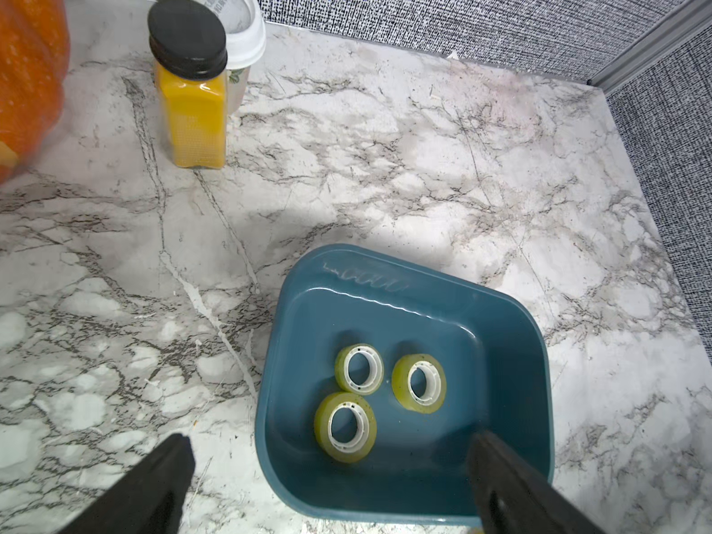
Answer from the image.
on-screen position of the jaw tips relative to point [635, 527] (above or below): above
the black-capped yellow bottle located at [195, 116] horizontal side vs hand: left
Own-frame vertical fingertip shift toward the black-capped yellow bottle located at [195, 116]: up
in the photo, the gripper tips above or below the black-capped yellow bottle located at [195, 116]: below
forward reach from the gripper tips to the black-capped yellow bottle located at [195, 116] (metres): 0.164
